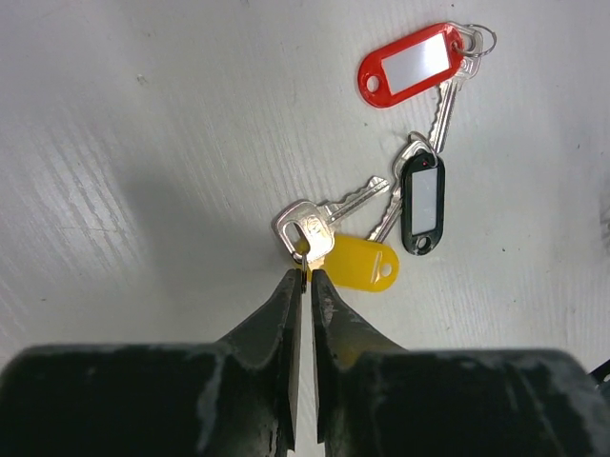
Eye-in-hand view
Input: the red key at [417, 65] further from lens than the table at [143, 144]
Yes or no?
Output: yes
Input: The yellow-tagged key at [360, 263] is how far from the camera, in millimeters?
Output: around 159 millimeters
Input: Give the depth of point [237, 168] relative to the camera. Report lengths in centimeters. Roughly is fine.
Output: around 14 centimeters
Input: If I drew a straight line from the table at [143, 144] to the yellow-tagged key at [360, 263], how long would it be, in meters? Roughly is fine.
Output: around 0.10 meters
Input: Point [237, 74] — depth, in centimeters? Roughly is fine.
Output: around 13 centimeters
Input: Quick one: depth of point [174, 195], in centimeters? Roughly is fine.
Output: around 13 centimeters
